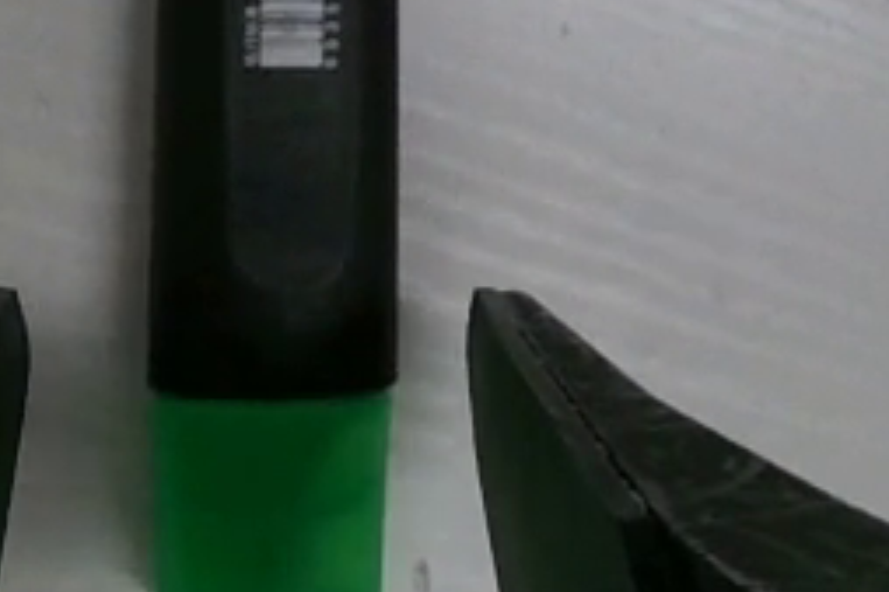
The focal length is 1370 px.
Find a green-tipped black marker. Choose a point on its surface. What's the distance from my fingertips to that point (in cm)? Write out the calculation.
Where the fingertips would meet: pixel (242, 316), depth ≈ 14.9 cm
Green-tipped black marker: pixel (274, 75), depth ≈ 14.0 cm
Ahead = object depth − fingertip depth = 14.0 − 14.9 = -0.9 cm
Right of the fingertips ≈ 0.4 cm
Down from the fingertips ≈ -2.6 cm
Total distance = √(ahead² + right² + down²) = √((-0.9)² + 0.4² + (-2.6)²) = 2.8 cm
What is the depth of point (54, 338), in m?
0.15
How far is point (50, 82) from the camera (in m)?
0.15
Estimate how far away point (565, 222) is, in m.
0.16
